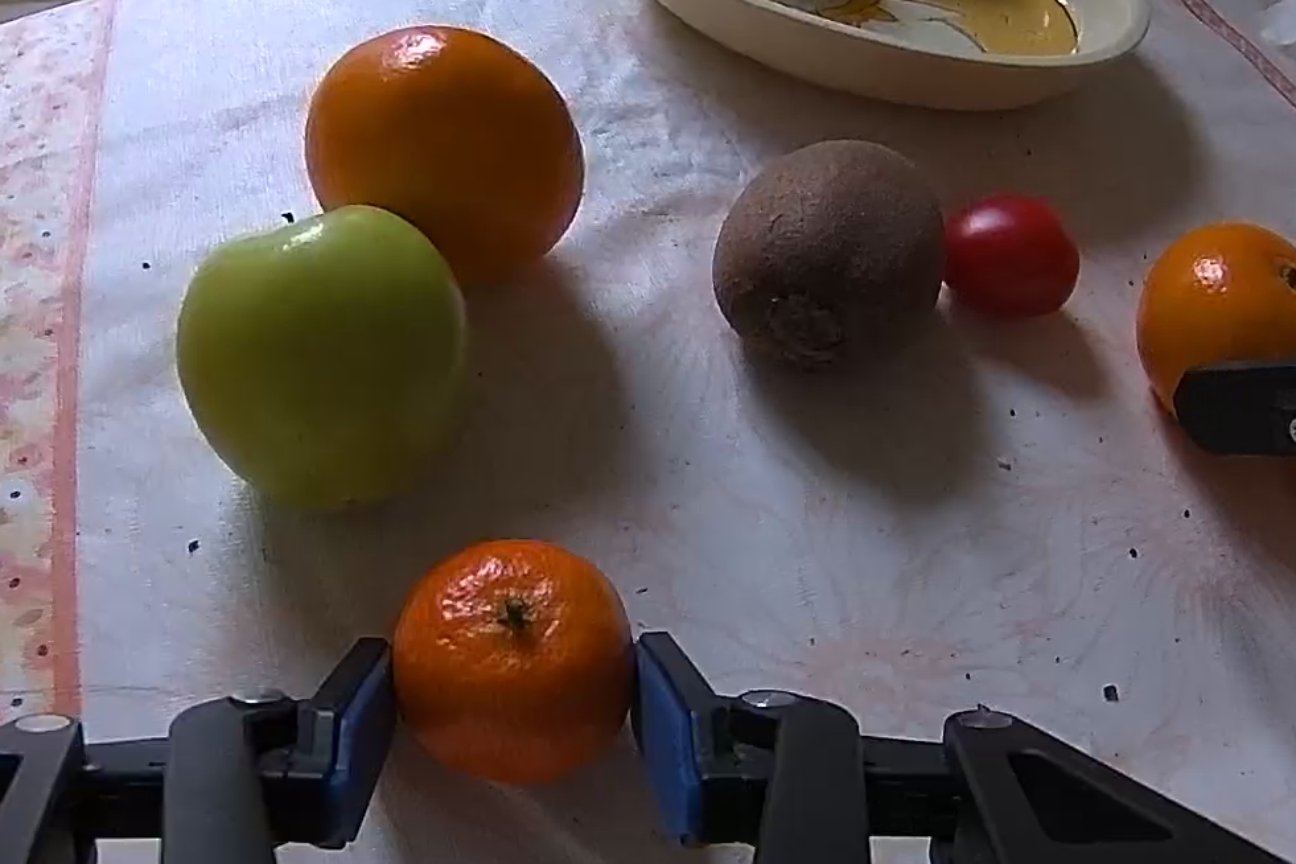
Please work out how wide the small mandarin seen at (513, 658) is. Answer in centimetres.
The small mandarin seen at (513, 658) is approximately 3.4 centimetres in width.
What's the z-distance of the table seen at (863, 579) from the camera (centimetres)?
The estimated depth of the table seen at (863, 579) from the camera is 18.2 centimetres.
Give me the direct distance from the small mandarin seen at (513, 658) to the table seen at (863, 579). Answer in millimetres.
The small mandarin seen at (513, 658) and the table seen at (863, 579) sit about 83 millimetres from each other.
